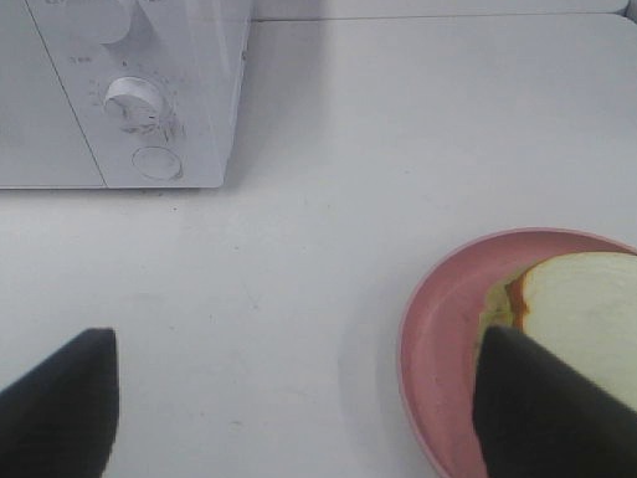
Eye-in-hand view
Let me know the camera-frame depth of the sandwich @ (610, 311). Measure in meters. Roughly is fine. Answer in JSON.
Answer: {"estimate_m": 0.37}
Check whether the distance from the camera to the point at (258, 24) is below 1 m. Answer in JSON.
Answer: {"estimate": true}
